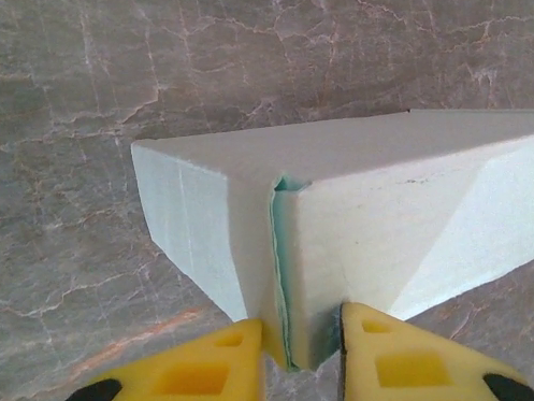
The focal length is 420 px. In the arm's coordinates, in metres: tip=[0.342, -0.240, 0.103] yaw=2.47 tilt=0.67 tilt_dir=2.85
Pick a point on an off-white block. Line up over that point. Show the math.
Off-white block: at (408, 209)
Where the gripper would land: (299, 328)
Error right in the picture ≈ 0.026 m
Error up in the picture ≈ 0.024 m
Picture right, in the arm's axes = (cos(yaw), sin(yaw)) = (cos(2.47), sin(2.47)) = (-0.783, 0.622)
Picture up, in the arm's axes = (-sin(yaw), cos(yaw)) = (-0.622, -0.783)
Move = error right × picture right + error up × picture up = 0.026 × (-0.783, 0.622) + 0.024 × (-0.622, -0.783) = (-0.035, -0.003) m
New position = tip + move = (0.342, -0.240) + (-0.035, -0.003) = (0.307, -0.243) m
Length of the move = √((-0.035)² + (-0.003)²) = 0.035 m
Lined up to begin with (within 0.02 m)? 0.035 ≥ 0.02, so no
